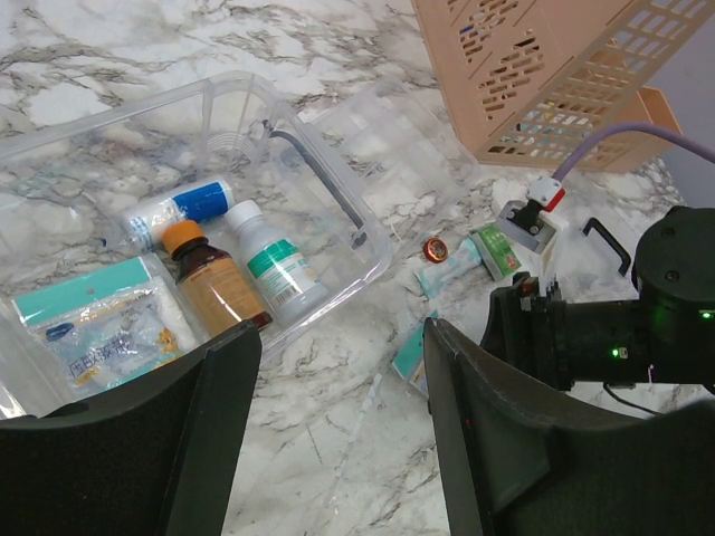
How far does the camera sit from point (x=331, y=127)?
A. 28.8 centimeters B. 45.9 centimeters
B.
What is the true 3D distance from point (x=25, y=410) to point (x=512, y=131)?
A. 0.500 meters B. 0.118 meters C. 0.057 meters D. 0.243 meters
A.
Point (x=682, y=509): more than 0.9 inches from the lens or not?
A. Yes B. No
A.
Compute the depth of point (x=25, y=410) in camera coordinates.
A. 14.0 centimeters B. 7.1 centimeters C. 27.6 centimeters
C.
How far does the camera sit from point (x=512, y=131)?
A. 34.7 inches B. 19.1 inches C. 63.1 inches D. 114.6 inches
B.
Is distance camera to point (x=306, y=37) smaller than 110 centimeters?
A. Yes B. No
A.
